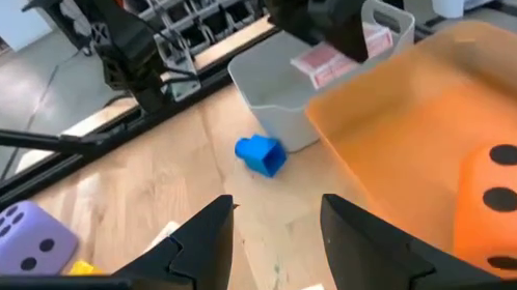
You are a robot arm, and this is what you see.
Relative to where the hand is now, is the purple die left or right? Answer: Left.
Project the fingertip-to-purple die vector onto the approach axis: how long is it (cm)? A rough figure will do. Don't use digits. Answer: Twenty-three centimetres.
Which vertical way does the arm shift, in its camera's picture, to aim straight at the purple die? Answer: Down.
